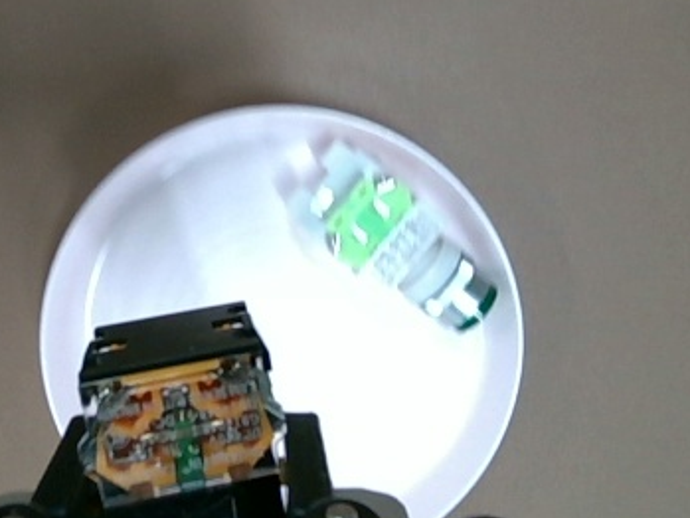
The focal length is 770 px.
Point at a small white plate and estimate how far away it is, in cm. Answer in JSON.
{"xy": [188, 230], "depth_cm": 30.3}
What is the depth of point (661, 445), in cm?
31.2
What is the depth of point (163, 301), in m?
0.306
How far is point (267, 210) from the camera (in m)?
0.302
